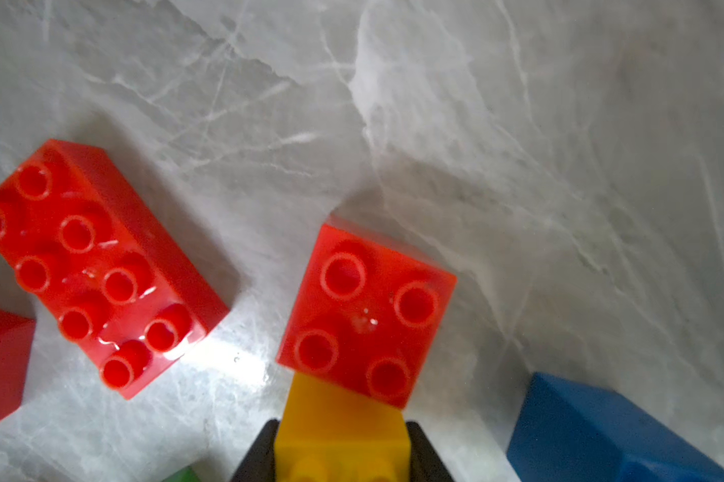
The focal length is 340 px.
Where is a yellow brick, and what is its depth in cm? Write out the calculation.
Pixel: (340, 441)
Edges: (276, 462), (408, 462)
Span in the image = 408 − 276 = 132 px
True span ≈ 3.0 cm
Depth = focal length × true span ÷ span in the image = 340 × 3.0 ÷ 132 = 7.7 cm
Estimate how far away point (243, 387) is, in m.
0.118
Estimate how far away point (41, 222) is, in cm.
9.2
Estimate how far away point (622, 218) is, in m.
0.111
